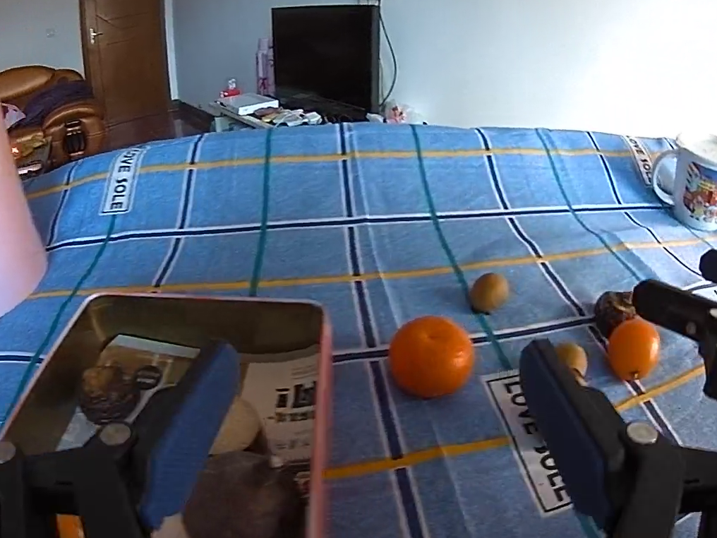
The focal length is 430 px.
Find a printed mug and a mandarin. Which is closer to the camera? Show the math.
Printed mug: at (703, 183), depth ≈ 37.7 cm
Mandarin: at (432, 357), depth ≈ 21.2 cm
Compare the depths: 21.2 < 37.7
Answer: mandarin
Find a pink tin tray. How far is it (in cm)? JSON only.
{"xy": [319, 455], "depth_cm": 14.5}
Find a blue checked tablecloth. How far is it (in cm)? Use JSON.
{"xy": [389, 200], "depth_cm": 40.3}
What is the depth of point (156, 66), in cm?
366.4
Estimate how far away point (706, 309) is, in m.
0.126
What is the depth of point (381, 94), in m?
1.740
